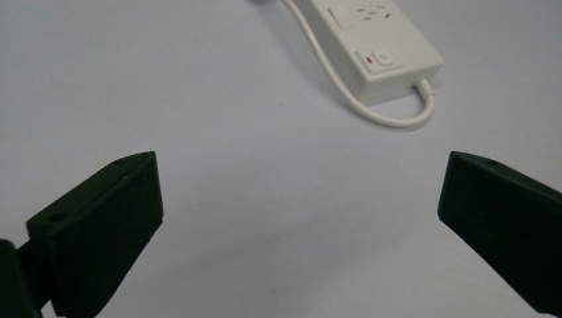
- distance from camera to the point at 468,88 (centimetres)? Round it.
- 28cm
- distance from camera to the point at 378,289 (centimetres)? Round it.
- 18cm
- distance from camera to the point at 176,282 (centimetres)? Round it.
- 17cm
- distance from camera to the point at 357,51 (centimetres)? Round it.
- 25cm
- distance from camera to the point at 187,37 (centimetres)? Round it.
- 26cm
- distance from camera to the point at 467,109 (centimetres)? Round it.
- 27cm
